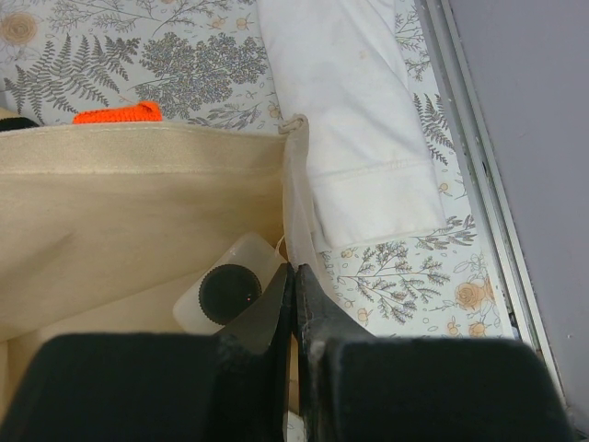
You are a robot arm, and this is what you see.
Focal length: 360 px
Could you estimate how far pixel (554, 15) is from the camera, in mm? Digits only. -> 347
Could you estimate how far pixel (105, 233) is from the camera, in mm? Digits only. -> 234
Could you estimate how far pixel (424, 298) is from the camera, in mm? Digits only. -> 392
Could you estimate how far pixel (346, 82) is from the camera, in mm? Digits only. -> 396
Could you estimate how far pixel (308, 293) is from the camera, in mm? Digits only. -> 109
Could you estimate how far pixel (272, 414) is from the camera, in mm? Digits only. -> 61
